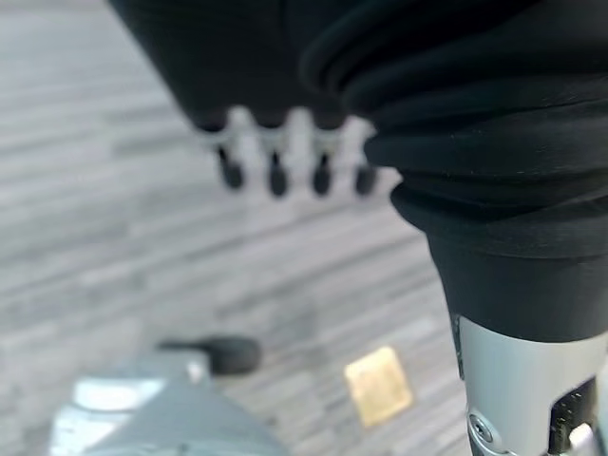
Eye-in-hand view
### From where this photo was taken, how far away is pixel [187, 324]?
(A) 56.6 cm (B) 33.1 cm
(A) 56.6 cm

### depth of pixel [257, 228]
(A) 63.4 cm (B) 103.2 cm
(A) 63.4 cm

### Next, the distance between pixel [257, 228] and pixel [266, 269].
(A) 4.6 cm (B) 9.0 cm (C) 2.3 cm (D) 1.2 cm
(B) 9.0 cm

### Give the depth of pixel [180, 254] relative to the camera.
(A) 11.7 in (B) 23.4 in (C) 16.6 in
(B) 23.4 in

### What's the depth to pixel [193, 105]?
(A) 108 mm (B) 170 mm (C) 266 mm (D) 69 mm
(A) 108 mm

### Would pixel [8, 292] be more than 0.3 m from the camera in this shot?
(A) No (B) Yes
(B) Yes

